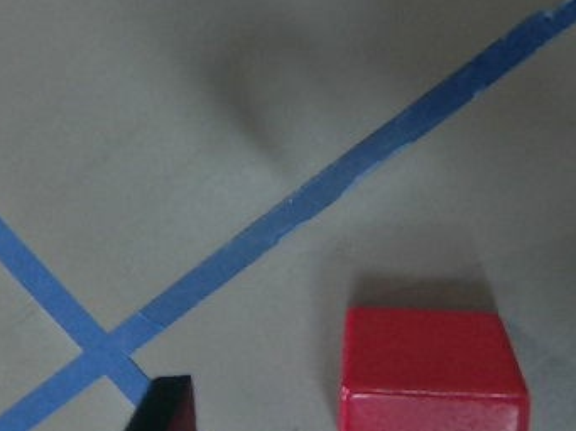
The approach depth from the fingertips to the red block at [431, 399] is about 3.2 centimeters.
